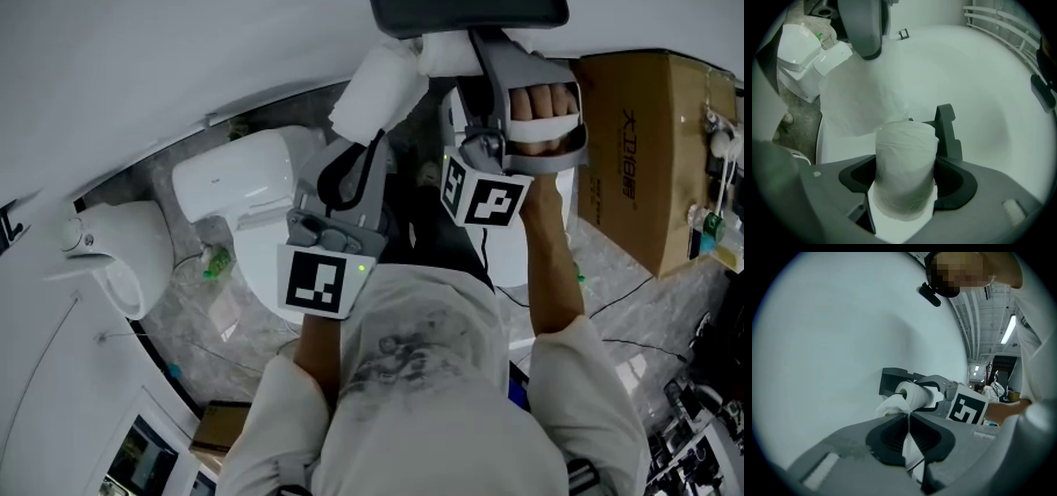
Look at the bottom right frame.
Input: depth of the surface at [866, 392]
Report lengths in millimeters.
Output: 223 millimeters
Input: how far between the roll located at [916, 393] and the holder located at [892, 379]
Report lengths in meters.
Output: 0.108 meters
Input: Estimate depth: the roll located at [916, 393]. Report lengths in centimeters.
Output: 19.9 centimeters
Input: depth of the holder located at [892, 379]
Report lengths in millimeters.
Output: 265 millimeters
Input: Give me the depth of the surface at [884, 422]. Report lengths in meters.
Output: 0.069 meters
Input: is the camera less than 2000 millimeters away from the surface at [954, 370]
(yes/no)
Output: yes
